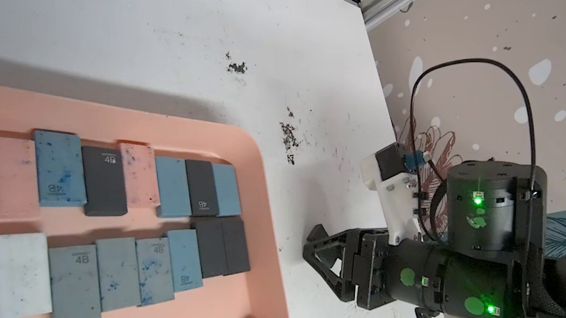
(1) How long is the speckled blue eraser near (60, 155) physically? Use cm. Tell me briefly.
Solution: The object referred to as the speckled blue eraser near (60, 155) is roughly 4.6 centimeters long.
(2) Checking: how far is the speckled blue eraser near (60, 155) from my camera right now? Use cm. Tell me briefly.
Solution: In camera coordinates, the speckled blue eraser near (60, 155) has a depth of 23.1 centimeters.
